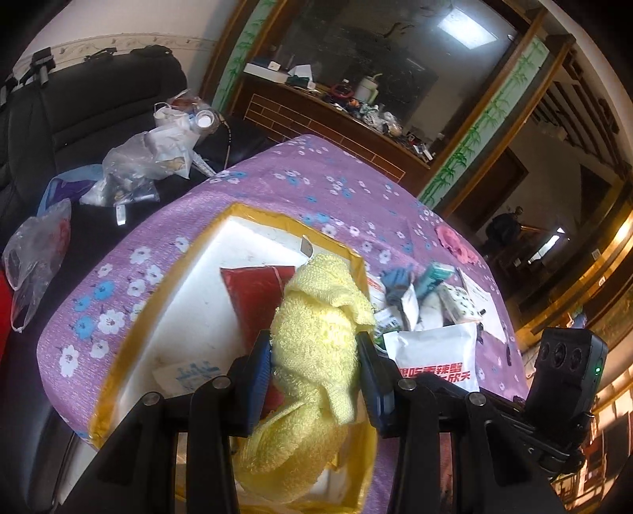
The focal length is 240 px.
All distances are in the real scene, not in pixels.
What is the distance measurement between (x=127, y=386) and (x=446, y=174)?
1.680 metres

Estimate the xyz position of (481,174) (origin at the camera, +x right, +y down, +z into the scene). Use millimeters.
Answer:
(997, -582, 1093)

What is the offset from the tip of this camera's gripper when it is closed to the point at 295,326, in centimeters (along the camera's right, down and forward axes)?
(-0.7, -1.0, -2.3)

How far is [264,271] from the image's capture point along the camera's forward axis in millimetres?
248

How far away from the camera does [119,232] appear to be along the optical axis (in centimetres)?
53.7

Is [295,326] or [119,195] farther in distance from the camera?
[119,195]

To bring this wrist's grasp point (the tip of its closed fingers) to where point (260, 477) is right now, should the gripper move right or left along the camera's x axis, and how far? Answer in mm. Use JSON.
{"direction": "left", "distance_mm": 20}

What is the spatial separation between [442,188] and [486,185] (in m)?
3.653

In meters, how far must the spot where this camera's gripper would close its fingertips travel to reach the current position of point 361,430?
0.103

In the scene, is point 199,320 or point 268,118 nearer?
point 199,320

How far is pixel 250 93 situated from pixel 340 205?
115.7 centimetres

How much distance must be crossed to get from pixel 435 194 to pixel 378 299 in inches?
54.96

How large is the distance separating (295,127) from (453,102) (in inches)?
38.99

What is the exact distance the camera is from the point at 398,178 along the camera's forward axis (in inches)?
49.27

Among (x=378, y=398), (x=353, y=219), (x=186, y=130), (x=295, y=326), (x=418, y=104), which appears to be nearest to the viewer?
(x=378, y=398)

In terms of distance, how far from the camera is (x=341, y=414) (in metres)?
0.088

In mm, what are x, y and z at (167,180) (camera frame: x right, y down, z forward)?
(-546, -348, 748)

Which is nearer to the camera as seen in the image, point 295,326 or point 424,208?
point 295,326

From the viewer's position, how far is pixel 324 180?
1.726 feet

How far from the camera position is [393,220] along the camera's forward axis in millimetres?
571

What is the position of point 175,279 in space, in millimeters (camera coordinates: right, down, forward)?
(-121, 6, 189)

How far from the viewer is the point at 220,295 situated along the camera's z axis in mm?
226

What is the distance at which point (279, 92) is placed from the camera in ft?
3.437

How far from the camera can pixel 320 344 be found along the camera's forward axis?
102mm

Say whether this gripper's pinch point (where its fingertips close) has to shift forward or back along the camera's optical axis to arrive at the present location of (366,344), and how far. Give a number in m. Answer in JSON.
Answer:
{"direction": "back", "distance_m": 0.026}

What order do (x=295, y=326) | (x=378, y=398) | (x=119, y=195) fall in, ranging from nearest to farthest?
(x=378, y=398) → (x=295, y=326) → (x=119, y=195)

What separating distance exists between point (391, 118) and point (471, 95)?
60.8 cm
